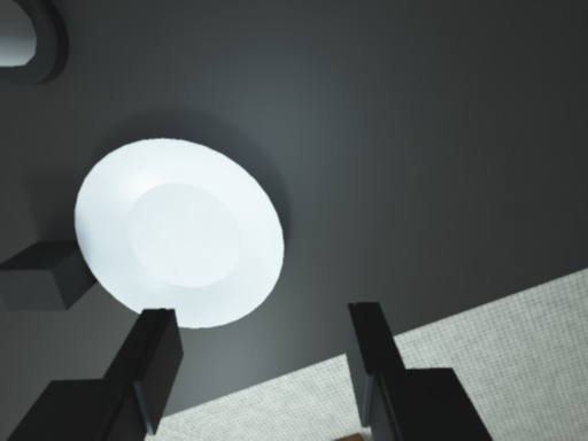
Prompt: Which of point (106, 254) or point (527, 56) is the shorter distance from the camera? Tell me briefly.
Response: The nearer one is point (527, 56).

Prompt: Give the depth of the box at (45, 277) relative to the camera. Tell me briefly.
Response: The depth is 14 inches.

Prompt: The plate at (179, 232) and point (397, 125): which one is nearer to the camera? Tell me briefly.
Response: Point (397, 125), it seems.

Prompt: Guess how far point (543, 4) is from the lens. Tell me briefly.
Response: Somewhere near 11 inches.

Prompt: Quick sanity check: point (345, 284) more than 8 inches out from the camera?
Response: Yes

